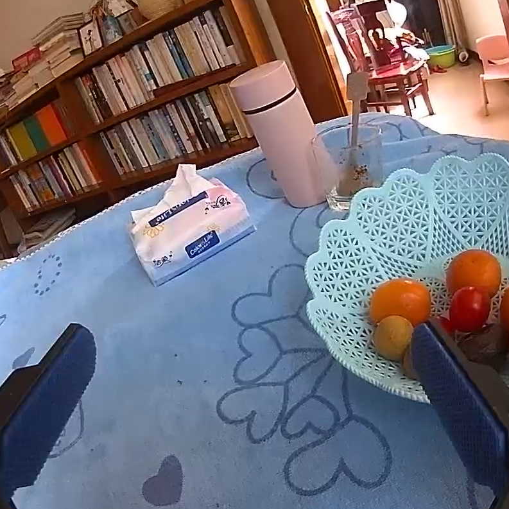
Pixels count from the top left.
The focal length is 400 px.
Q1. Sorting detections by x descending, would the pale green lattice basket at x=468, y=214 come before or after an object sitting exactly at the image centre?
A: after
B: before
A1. B

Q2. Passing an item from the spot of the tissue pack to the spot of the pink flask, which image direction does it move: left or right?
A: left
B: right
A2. B

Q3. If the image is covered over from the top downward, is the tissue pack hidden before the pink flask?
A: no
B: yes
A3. A

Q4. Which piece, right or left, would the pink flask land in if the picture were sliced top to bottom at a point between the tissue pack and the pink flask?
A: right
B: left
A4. A

